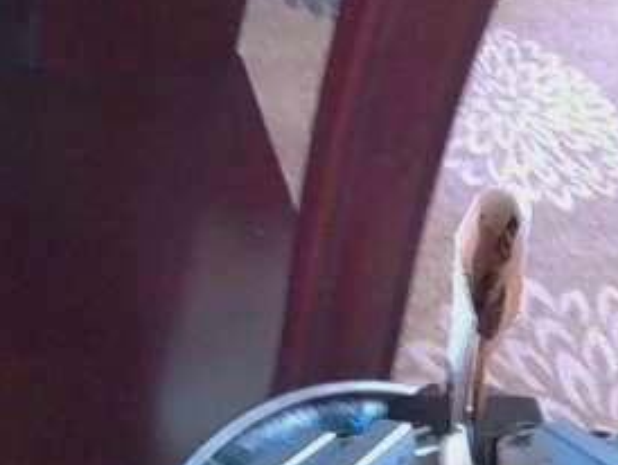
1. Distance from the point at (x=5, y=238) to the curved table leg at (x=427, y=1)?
Roughly 16.1 inches in a straight line.
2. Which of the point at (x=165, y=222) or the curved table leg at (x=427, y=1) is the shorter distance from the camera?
Pretty sure it's the curved table leg at (x=427, y=1).
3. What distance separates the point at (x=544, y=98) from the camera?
It's roughly 42.1 inches from the lens.
